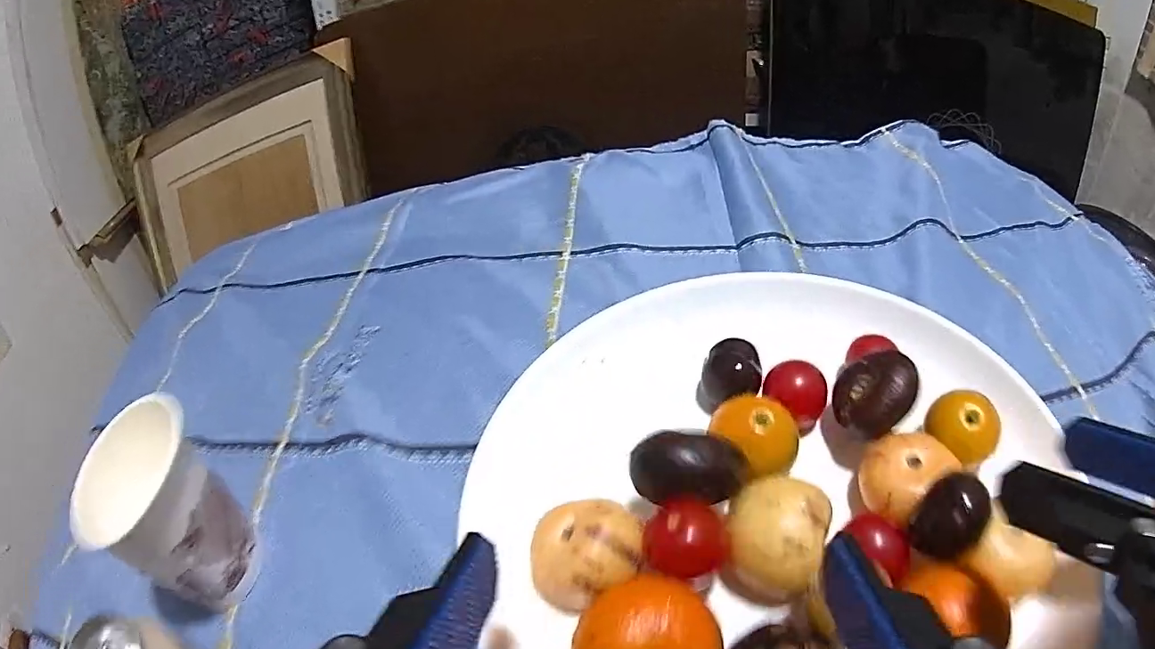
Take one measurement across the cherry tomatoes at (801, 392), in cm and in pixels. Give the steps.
Real size ≈ 2.9 cm
Endpoints: (777, 365), (821, 415)
Size in pixels = √((821 − 777)² + (415 − 365)²) = 67 px
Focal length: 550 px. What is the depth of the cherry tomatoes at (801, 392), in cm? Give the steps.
Distance from the camera = focal length × real size / size in pixels = 550 × 2.9 / 67 = 23.8 cm
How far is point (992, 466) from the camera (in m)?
0.222
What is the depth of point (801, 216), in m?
0.376
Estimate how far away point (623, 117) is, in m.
1.043
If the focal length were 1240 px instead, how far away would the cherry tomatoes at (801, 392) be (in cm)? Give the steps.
Distance from the camera = focal length × real size / size in pixels = 1240 × 2.9 / 67 = 53.7 cm
